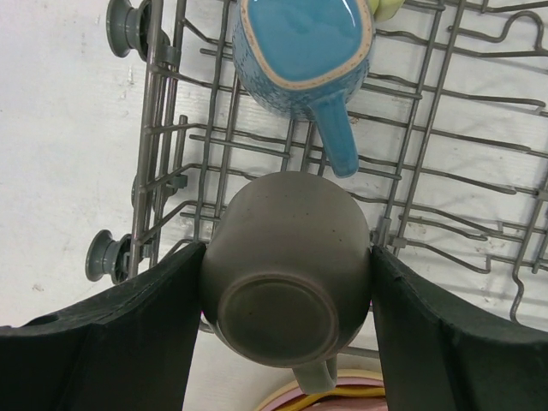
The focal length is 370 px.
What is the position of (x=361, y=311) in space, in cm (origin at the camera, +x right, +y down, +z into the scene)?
(3.0, 3.5, 12.2)

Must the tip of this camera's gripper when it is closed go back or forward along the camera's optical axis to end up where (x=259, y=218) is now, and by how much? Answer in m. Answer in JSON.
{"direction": "back", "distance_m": 0.026}

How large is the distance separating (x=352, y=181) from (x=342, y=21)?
14.6 centimetres

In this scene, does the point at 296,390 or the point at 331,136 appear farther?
the point at 296,390

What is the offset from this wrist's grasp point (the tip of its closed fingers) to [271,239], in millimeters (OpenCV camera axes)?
(-7, -8, -34)

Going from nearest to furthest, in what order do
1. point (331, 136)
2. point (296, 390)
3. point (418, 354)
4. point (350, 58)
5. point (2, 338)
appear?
1. point (2, 338)
2. point (418, 354)
3. point (350, 58)
4. point (331, 136)
5. point (296, 390)

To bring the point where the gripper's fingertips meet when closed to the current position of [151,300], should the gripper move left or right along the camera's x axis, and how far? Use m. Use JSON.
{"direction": "left", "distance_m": 0.036}

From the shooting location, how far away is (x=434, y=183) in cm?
27.4

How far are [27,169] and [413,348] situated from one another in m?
0.30

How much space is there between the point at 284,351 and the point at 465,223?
0.719 feet

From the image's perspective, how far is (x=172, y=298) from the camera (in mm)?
108

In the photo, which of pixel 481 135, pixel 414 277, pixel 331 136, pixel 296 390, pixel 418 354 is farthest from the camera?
pixel 296 390

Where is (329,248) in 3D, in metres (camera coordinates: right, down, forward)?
(0.018, 0.014, 0.116)

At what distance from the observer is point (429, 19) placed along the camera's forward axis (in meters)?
0.25

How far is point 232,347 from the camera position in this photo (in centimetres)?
12.1

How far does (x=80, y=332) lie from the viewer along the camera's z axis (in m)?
0.07

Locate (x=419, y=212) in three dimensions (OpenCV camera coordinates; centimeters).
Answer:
(11.3, 0.6, 28.1)

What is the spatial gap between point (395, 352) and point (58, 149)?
0.913 ft

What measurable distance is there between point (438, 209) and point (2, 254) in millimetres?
346

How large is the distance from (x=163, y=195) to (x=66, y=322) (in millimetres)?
178

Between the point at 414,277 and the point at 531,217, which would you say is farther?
the point at 531,217

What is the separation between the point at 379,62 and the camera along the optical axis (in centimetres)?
25.5

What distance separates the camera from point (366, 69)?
170 millimetres

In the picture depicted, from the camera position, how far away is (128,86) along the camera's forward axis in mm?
271

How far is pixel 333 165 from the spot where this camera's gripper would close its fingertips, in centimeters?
8.2

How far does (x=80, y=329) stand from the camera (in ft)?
0.22

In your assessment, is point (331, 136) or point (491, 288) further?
point (491, 288)
